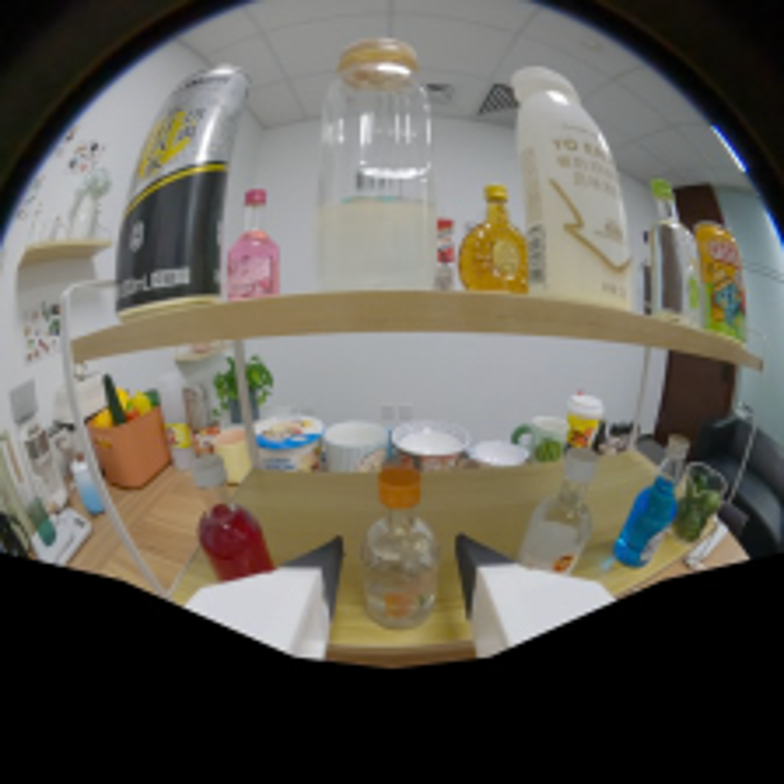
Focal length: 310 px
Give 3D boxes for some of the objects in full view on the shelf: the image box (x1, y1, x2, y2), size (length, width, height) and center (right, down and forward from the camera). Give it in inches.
1. clear bottle with orange cap: [360, 466, 441, 630], [1.3, 0.9, 3.8], [0.2, 3.3, 5.0] in

